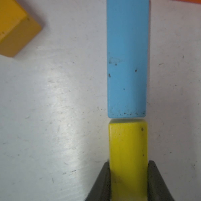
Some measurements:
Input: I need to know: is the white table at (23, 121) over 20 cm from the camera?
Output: Nope
